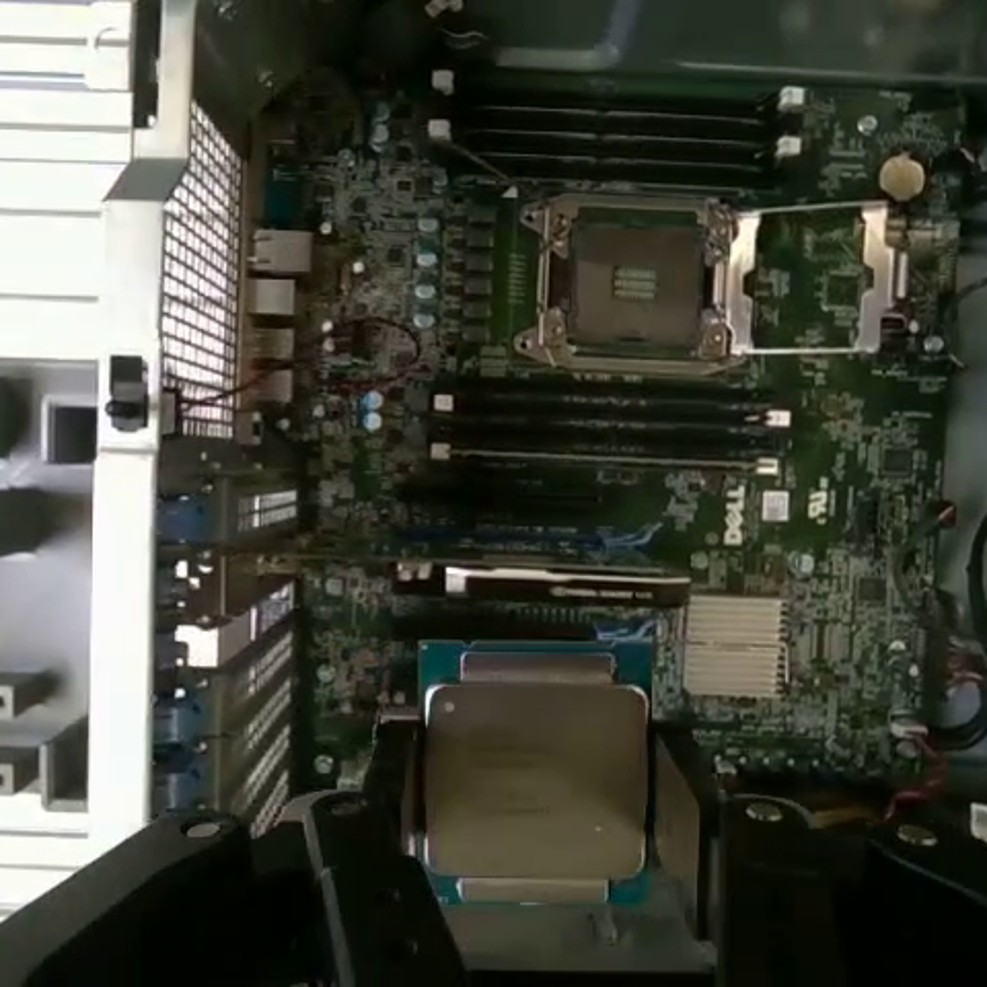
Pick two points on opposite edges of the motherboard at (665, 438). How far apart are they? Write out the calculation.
Real span: about 30.3 cm
Opposite edges: (260, 430), (942, 444)
Span in the image = sqrt((942 - 260)^2 + (444 - 430)^2) = 682 px
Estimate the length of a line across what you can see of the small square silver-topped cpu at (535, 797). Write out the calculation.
Real span: about 3.8 cm
Opposite edges: (535, 685), (535, 879)
Span in the image = 879 - 685 = 194 px
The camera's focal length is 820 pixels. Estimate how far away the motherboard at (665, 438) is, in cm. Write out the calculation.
Depth = focal length * real span / span in the image = 820 * 30.3 / 682 = 36.4 cm
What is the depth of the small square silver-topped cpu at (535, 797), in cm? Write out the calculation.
Depth = focal length * real span / span in the image = 820 * 3.8 / 194 = 16.1 cm
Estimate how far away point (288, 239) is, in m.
0.328
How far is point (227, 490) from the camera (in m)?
0.257
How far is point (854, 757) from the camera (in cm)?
36.3
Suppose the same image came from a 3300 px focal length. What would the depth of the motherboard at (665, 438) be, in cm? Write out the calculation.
Depth = focal length * real span / span in the image = 3300 * 30.3 / 682 = 146.6 cm
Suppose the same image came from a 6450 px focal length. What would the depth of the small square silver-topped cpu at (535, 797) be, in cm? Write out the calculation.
Depth = focal length * real span / span in the image = 6450 * 3.8 / 194 = 126.3 cm
